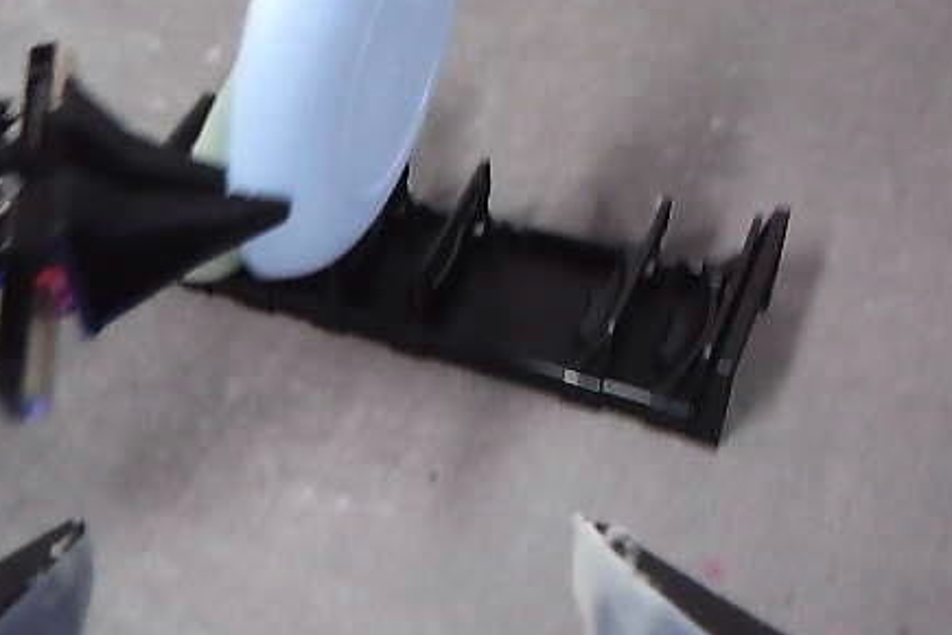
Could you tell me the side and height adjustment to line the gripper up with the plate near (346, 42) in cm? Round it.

0 centimeters to the left; 5 centimeters up

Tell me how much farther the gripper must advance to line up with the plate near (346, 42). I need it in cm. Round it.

28 centimeters

